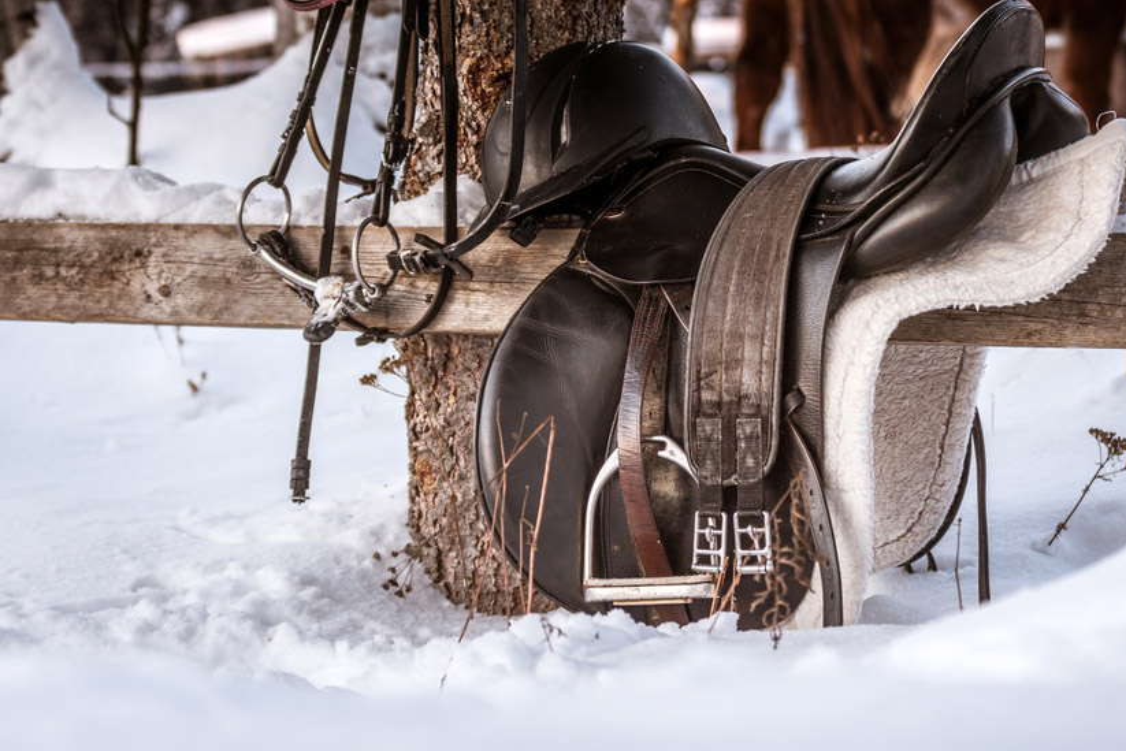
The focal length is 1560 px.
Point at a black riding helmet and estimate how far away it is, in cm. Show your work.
Location: (593, 123)
Edges: (486, 173), (691, 80)
Size in pixels = sqrt((691 - 486)^2 + (173 - 80)^2) = 225 px
True size: about 22.6 cm
Depth = focal length * true size / size in pixels = 1560 * 22.6 / 225 = 156.7 cm
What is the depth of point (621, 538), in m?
1.446
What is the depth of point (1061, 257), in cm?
138.1
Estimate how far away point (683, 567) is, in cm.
142.5
